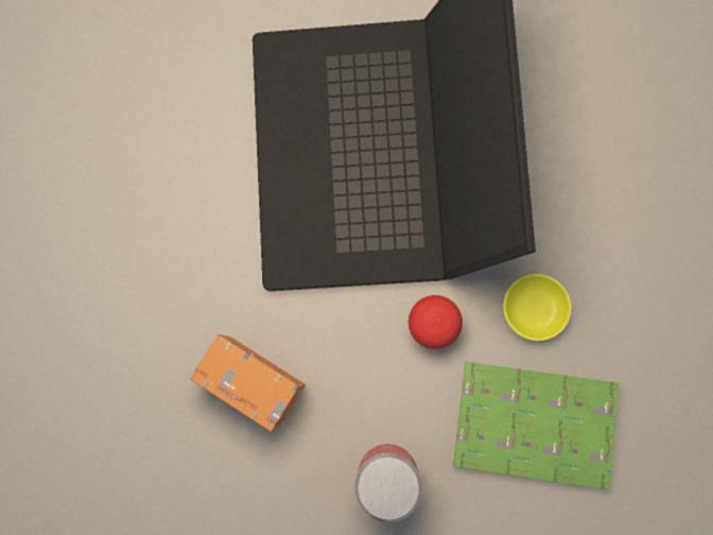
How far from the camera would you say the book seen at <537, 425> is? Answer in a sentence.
The book seen at <537, 425> sits 91.4 cm from the camera.
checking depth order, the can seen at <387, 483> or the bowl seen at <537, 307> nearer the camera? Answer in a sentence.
Looking at the can seen at <387, 483> and the bowl seen at <537, 307>, the camera sits closer to the can.
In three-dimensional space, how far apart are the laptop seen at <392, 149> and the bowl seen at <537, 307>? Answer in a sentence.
The vector from the laptop seen at <392, 149> to the bowl seen at <537, 307> has a length of 27.4 cm.
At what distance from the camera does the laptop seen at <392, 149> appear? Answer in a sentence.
Relative to the camera, the laptop seen at <392, 149> sits at a depth of 96.6 cm.
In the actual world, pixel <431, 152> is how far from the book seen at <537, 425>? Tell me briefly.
Straight-line distance, pixel <431, 152> to the book seen at <537, 425>: 36.6 cm.
